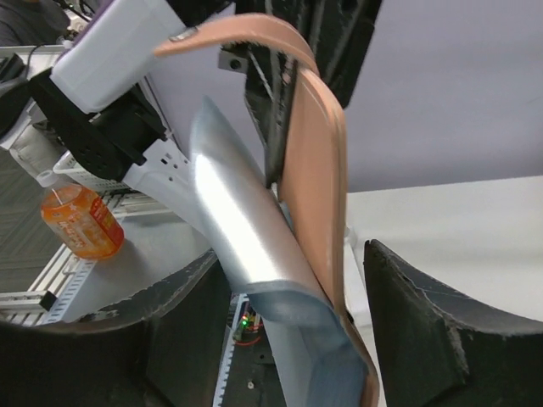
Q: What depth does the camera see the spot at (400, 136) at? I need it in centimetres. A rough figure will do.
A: 70 cm
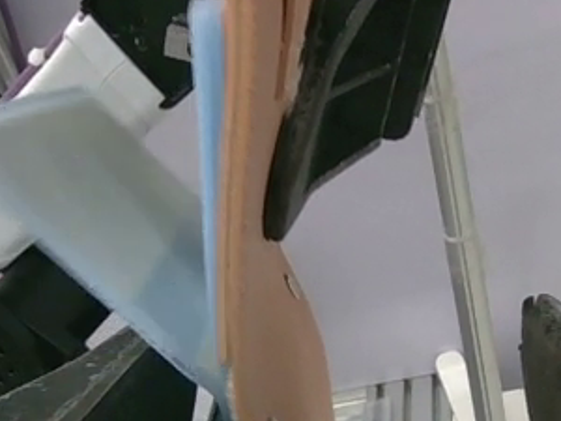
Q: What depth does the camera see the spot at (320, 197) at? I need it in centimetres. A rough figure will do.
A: 76 cm
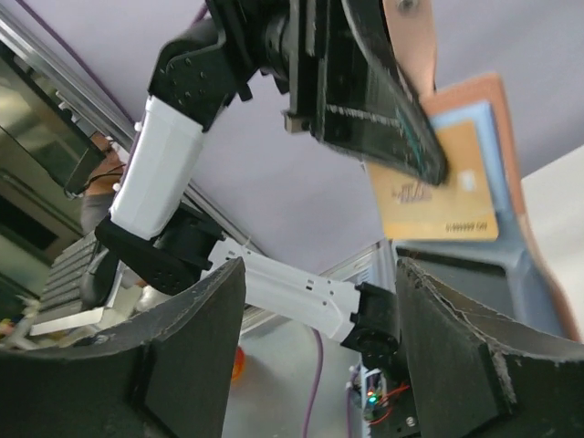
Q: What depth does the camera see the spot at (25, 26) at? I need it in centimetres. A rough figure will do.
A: 65 cm
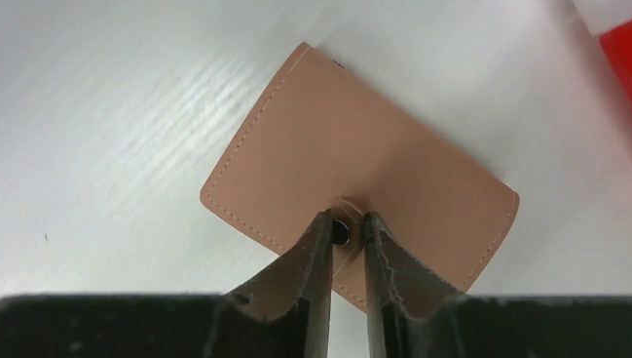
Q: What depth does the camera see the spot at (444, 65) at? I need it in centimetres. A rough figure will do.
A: 17 cm
